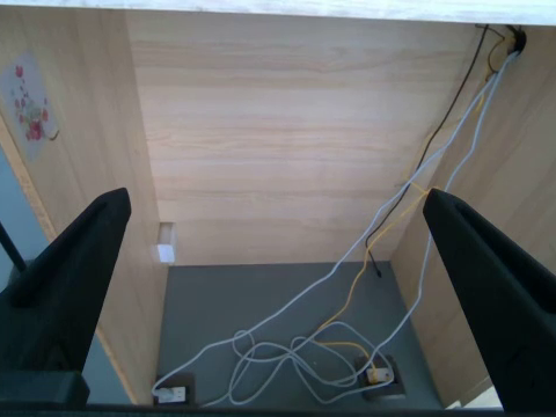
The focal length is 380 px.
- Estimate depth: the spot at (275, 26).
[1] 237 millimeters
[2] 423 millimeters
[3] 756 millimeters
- [3]
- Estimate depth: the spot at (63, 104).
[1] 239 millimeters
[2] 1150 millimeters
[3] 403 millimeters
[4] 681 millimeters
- [3]
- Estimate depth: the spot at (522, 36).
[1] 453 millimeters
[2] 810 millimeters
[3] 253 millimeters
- [2]
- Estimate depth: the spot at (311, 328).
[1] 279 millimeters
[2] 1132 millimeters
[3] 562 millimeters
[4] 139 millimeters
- [2]
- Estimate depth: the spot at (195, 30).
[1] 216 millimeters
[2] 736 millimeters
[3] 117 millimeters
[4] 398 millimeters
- [2]
